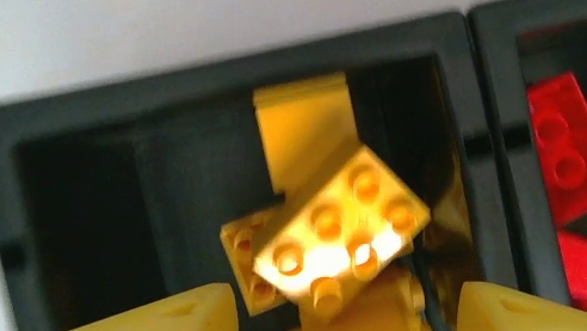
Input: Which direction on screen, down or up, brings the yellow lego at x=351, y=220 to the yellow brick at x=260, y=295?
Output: down
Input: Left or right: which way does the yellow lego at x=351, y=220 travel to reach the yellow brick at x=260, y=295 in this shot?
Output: left
